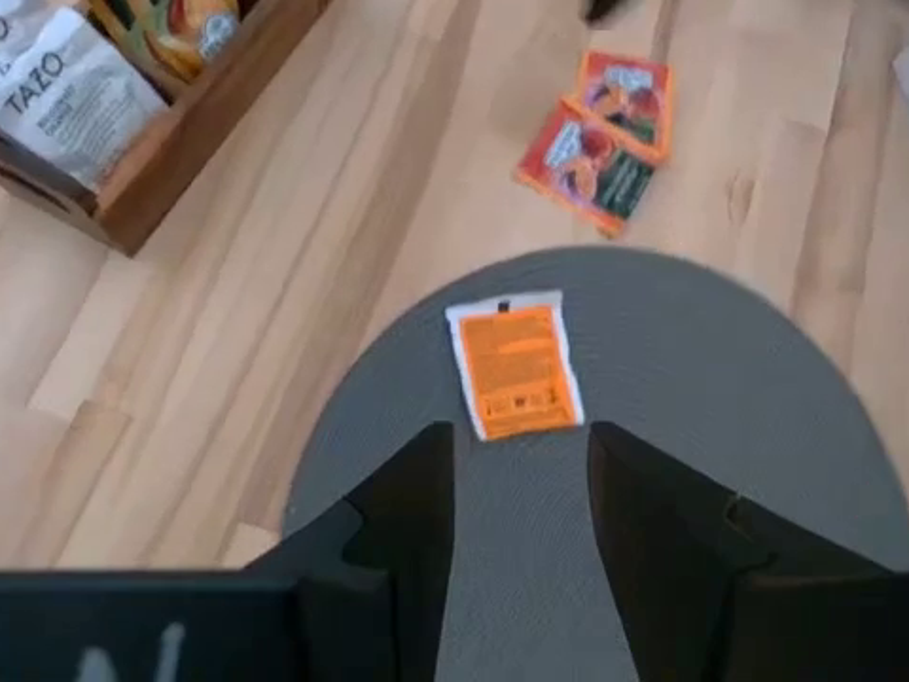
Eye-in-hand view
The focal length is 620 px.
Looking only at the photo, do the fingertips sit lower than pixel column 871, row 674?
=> no
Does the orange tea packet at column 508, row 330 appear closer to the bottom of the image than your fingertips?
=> no
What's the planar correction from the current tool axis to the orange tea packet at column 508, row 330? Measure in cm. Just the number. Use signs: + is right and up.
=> 1.1, -5.5
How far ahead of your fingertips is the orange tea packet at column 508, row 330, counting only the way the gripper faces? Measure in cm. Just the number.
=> 23.5
